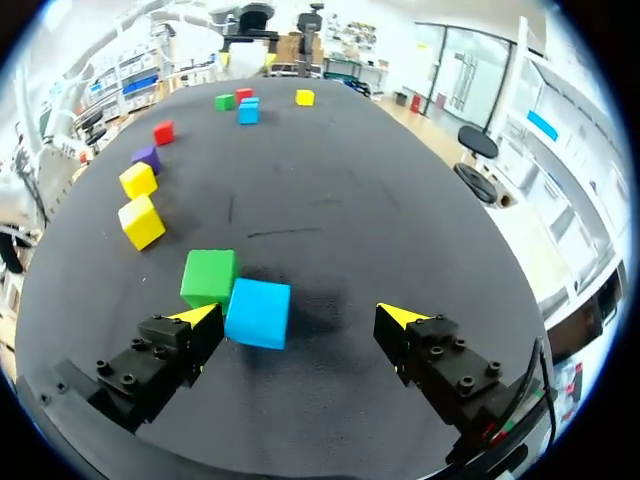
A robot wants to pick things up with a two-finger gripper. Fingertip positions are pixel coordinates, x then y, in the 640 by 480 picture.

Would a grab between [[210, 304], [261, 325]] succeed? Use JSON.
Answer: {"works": false, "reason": "too_narrow"}

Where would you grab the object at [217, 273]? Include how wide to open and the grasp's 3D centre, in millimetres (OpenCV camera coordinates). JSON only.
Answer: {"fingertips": [[207, 343], [263, 273]], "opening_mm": 59, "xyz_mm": [-43, 46, 119]}

